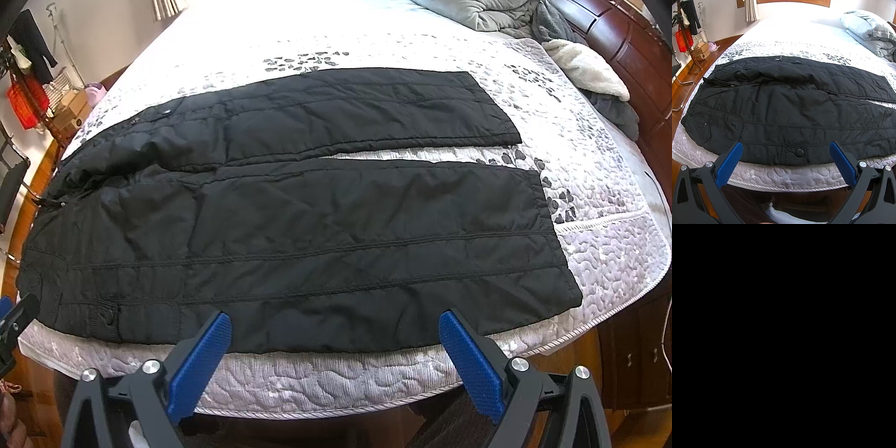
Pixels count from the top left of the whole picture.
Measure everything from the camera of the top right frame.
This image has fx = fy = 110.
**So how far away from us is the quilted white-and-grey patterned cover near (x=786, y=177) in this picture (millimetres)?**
I'd say 209 mm.

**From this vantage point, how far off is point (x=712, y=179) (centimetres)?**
Roughly 5.0 cm.

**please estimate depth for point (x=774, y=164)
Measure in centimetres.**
I'd say 21.9 cm.

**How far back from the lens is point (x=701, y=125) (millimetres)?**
Approximately 259 mm.

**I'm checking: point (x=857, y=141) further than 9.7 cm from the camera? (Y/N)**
Y

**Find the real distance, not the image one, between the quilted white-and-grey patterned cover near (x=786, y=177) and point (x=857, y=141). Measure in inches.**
Looks like 8.6 in.

